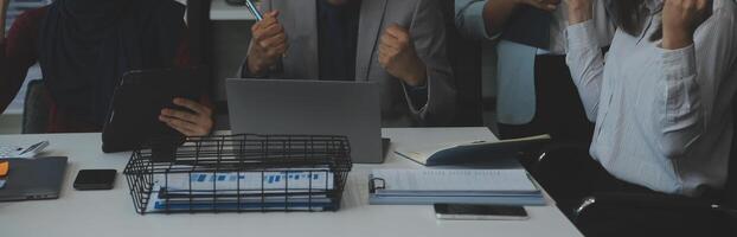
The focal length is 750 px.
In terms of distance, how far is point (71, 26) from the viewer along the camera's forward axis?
204 centimetres

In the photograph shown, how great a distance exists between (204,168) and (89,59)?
0.96m

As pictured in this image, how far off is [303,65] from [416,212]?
85 cm

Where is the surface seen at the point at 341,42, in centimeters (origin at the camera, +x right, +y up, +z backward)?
(-7, 20, -197)

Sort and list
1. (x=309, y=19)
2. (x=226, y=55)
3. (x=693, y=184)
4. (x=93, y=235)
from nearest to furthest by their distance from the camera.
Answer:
1. (x=93, y=235)
2. (x=693, y=184)
3. (x=309, y=19)
4. (x=226, y=55)

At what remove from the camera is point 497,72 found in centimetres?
262

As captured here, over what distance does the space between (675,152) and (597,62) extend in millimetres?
395

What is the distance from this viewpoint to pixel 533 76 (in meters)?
2.24

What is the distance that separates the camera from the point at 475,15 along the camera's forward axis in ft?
7.81

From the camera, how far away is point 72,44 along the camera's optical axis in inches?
80.4

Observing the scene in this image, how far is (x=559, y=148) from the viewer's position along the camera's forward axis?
175 centimetres

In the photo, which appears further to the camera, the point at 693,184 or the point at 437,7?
the point at 437,7

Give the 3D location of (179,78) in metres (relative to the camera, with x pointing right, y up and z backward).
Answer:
(-0.38, 0.08, -1.51)

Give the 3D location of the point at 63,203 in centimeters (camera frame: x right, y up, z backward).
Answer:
(-50, -14, -124)

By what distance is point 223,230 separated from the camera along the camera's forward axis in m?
1.12

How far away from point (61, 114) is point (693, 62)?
5.16ft

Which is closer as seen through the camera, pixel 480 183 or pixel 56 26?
pixel 480 183

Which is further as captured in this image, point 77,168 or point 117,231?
point 77,168

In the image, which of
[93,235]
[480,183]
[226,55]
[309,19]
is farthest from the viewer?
[226,55]

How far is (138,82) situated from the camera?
4.76 ft

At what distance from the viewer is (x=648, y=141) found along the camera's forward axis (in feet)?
5.19

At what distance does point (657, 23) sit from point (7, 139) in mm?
1446

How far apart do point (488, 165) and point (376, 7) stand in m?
0.63
